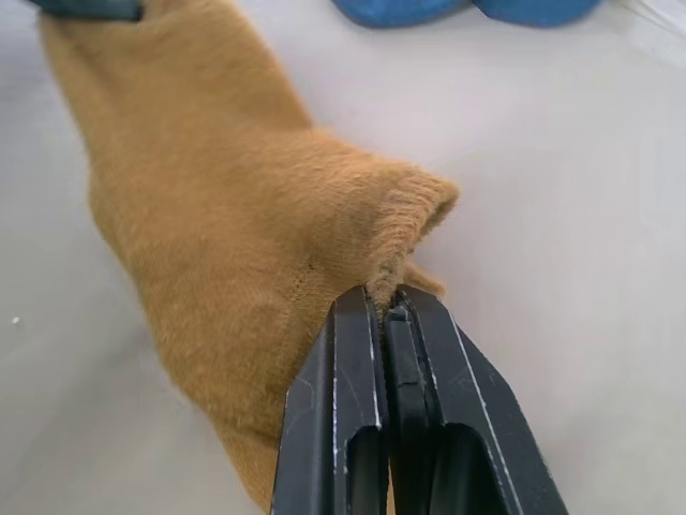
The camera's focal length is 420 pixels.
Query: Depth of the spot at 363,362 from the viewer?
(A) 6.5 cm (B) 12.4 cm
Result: (A) 6.5 cm
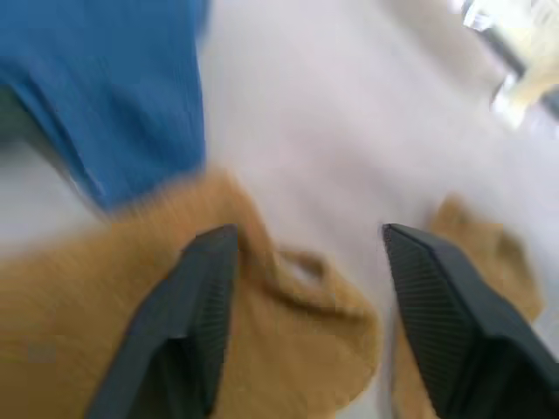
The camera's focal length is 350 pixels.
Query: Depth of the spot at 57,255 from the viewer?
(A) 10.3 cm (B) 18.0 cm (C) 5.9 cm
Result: (A) 10.3 cm
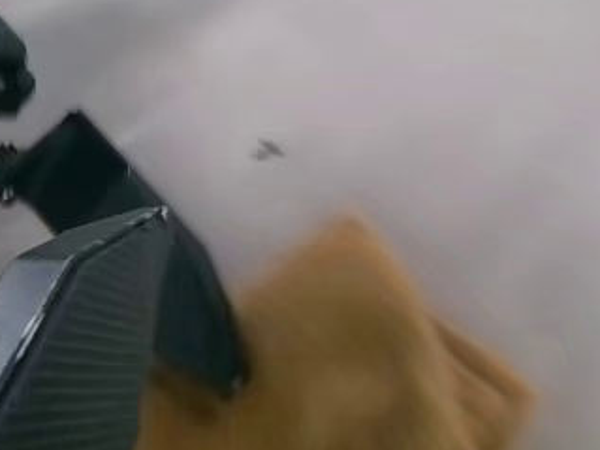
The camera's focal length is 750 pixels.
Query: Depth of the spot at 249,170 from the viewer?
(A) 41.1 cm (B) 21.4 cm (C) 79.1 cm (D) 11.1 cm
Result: (B) 21.4 cm
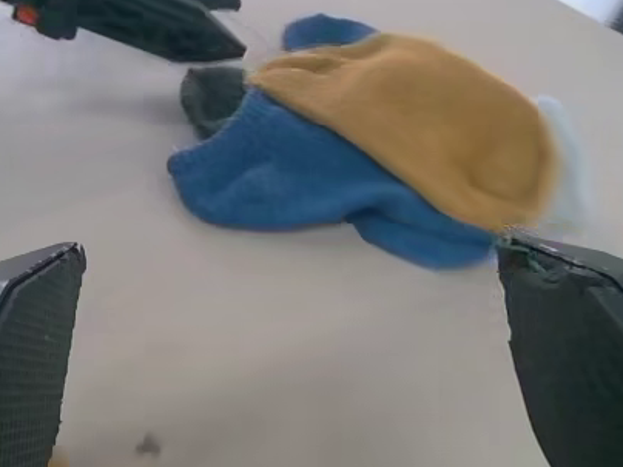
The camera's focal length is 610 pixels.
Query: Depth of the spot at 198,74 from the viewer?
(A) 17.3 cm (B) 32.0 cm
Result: (B) 32.0 cm
